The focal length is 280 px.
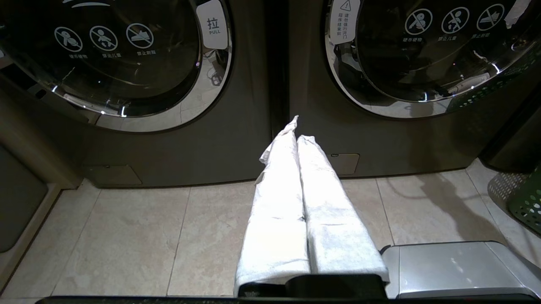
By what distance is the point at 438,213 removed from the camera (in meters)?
0.907

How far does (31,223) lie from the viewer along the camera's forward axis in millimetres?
916

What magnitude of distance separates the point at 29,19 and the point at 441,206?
1213 mm

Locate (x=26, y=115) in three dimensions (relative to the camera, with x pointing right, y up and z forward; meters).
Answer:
(-0.676, 0.105, 0.739)

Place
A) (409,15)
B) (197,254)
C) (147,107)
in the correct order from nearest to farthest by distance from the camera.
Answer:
(409,15) < (147,107) < (197,254)

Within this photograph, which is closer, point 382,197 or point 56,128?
point 56,128

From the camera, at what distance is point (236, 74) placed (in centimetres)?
67.4

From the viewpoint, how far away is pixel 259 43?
0.634m

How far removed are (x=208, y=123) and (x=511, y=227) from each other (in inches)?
39.25

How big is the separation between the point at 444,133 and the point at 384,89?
1.014ft

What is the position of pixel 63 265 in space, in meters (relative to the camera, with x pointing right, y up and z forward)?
(-0.669, -0.356, 0.860)

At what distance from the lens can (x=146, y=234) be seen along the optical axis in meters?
0.912

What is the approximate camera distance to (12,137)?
0.788 metres

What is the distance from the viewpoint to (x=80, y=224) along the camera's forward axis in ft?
3.094

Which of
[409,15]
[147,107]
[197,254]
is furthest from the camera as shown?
[197,254]

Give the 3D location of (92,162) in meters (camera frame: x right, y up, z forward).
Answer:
(-0.585, -0.026, 0.878)

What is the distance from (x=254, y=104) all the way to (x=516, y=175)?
0.983 m

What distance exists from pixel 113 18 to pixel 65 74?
0.209 m

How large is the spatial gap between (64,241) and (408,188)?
1.202 meters

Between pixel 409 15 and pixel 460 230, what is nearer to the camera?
pixel 409 15

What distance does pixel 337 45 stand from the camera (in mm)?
603

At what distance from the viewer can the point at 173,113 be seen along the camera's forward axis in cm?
72.8
